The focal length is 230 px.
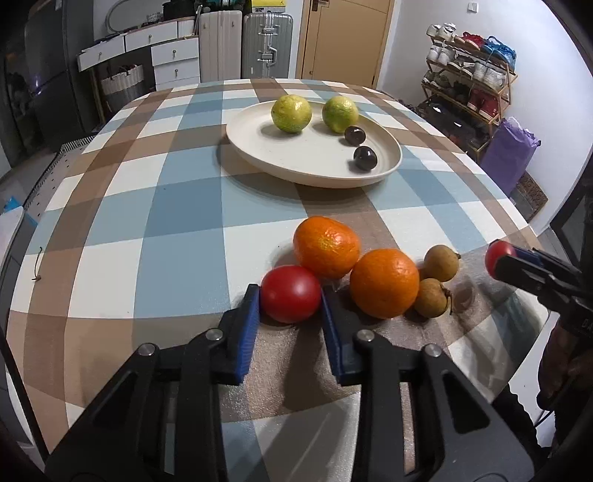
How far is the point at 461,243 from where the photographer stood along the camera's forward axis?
179mm

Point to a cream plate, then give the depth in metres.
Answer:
(315,163), 0.225 metres

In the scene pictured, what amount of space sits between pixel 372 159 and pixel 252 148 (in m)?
0.125

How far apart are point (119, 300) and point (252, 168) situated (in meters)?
0.165

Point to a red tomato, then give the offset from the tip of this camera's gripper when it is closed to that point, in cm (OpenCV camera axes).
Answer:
(291, 292), offset (0.1, -0.6, -2.4)

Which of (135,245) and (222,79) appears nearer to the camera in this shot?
(135,245)

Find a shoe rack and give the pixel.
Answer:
(471,85)

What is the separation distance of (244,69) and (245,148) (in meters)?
1.560

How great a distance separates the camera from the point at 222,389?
94 millimetres

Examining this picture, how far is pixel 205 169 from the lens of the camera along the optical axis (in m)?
0.209

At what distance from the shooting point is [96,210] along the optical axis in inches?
6.37

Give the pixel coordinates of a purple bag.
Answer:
(508,148)

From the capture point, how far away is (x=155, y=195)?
181 mm

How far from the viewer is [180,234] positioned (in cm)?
15.6

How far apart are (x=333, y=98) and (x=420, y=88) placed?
2110 millimetres

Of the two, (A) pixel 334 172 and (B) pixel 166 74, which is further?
(B) pixel 166 74

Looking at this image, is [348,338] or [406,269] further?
[406,269]

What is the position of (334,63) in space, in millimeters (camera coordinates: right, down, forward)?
(452, -1705, 1816)

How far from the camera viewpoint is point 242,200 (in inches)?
7.28

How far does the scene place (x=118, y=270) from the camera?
0.424 ft

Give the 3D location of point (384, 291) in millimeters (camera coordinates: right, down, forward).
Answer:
(48, 30, 106)
